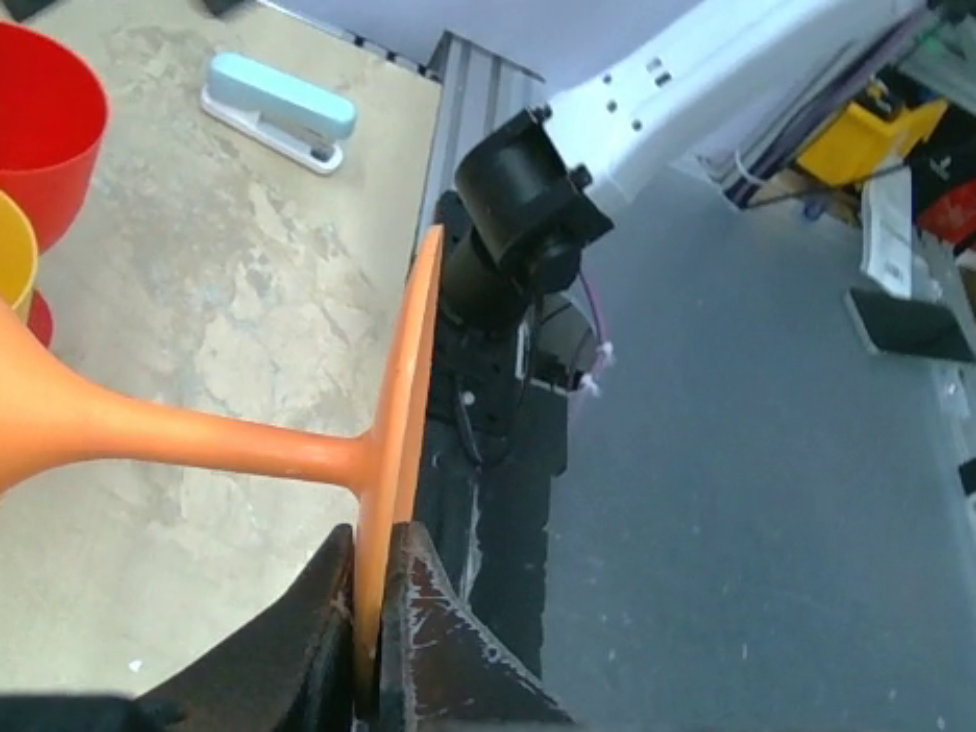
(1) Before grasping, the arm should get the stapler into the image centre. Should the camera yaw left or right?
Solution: left
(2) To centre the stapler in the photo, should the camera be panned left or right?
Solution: left
